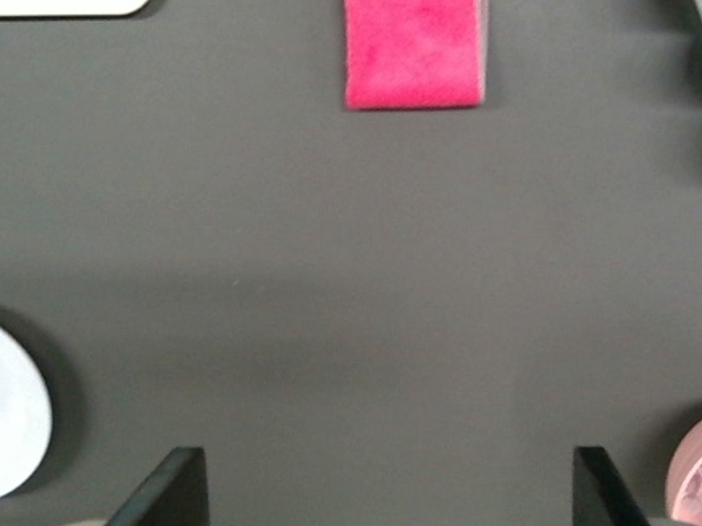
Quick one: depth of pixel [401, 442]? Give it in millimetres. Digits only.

642

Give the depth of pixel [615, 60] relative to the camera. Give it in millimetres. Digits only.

519

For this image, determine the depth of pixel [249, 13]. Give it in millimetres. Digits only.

553

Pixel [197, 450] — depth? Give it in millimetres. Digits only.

162

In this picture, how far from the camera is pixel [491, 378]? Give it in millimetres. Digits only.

611

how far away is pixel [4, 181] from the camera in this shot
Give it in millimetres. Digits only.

626

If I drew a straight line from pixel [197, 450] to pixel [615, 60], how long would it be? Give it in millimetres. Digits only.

500

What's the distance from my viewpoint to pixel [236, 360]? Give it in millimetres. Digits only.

642

